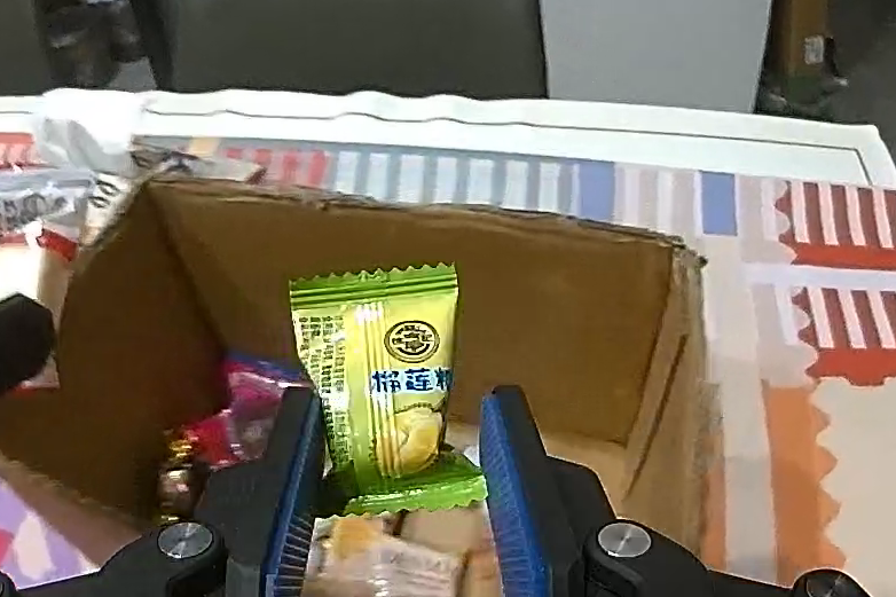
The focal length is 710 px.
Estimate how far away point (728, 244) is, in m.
0.43
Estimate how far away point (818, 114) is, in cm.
136.8
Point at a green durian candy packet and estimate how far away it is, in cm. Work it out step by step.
Location: (386, 379)
Edge pixels: (371, 271), (398, 509)
Span in pixels = sqrt((398 - 371)^2 + (509 - 271)^2) = 240 px
Actual span ≈ 4.4 cm
Depth = focal length * actual span / span in pixels = 710 * 4.4 / 240 = 13.0 cm
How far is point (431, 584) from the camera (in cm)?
27.5
